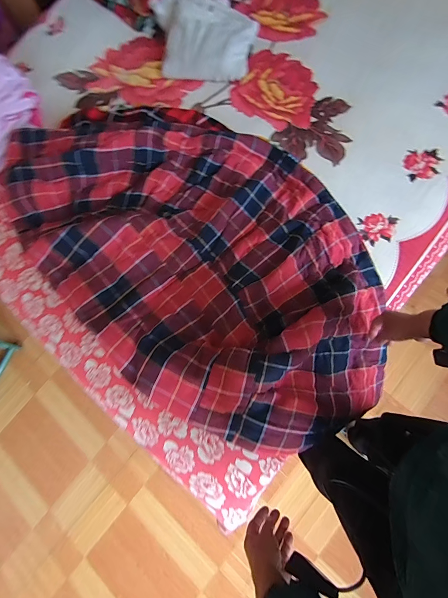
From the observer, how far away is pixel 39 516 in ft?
3.616

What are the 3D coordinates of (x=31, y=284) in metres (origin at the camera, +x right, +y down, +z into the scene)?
(-0.580, -0.045, 0.843)

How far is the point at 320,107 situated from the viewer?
938 millimetres

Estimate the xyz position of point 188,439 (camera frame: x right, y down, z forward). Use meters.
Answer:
(-0.092, 0.340, 0.717)

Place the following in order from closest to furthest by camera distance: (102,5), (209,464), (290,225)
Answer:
(209,464) < (290,225) < (102,5)

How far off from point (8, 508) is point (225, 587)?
0.852m

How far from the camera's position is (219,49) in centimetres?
93.3

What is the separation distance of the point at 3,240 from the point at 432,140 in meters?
1.319

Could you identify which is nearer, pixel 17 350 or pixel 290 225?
pixel 290 225

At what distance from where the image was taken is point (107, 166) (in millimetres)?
830

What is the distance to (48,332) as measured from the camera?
2.684 ft

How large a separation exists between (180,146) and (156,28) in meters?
0.562

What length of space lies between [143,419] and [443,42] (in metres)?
1.556

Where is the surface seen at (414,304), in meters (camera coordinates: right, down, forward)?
(0.755, 0.018, 1.217)

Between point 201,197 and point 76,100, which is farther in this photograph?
point 76,100

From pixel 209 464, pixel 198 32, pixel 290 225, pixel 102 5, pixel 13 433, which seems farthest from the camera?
pixel 13 433

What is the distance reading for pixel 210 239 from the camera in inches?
31.08

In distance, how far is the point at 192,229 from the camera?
0.795 m

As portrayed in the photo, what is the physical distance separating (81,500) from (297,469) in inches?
32.71

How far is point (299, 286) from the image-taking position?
748 millimetres

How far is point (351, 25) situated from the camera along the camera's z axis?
1.029m

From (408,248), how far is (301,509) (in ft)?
3.144

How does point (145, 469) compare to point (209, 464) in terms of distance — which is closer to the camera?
point (209, 464)
